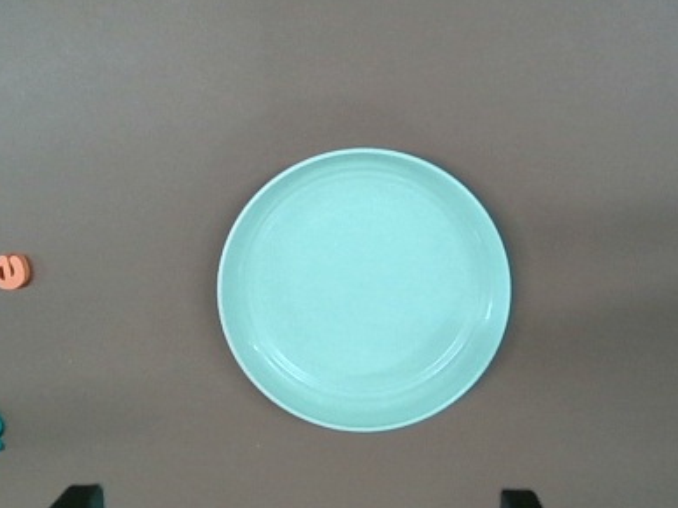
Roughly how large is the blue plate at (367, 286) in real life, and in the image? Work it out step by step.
True size ~ 19.8 cm
Opposite edges: (218, 289), (508, 289)
Size in the image = 508 - 218 = 290 px
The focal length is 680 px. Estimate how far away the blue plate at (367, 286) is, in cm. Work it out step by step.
Distance = focal length * true size / size in the image = 680 * 19.8 / 290 = 46.4 cm
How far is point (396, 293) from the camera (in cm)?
48.2
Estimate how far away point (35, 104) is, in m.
0.462
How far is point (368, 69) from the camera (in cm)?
45.3
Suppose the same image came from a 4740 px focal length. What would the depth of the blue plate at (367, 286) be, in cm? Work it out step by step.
Distance = focal length * true size / size in the image = 4740 * 19.8 / 290 = 323.6 cm
